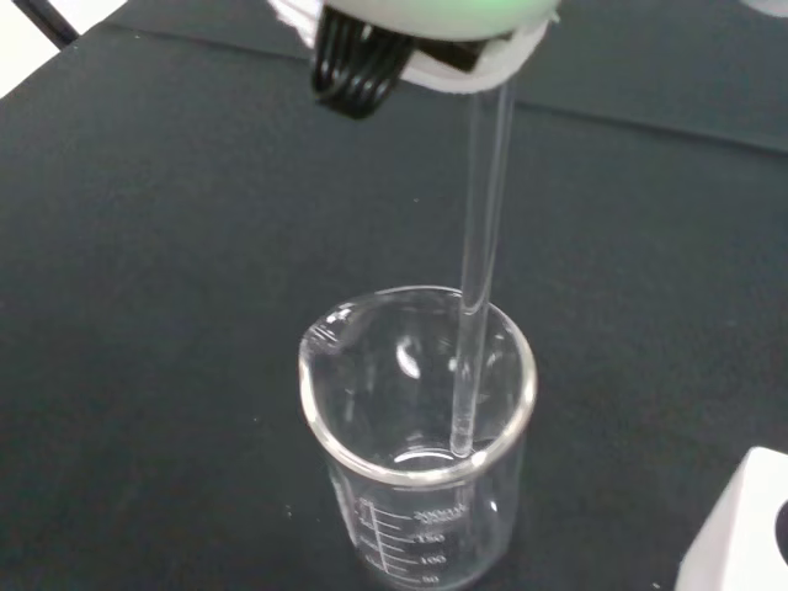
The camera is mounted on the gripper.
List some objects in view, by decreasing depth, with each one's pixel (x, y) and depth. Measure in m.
1. clear glass beaker: [377, 371], 0.252 m
2. white plastic object: [736, 548], 0.193 m

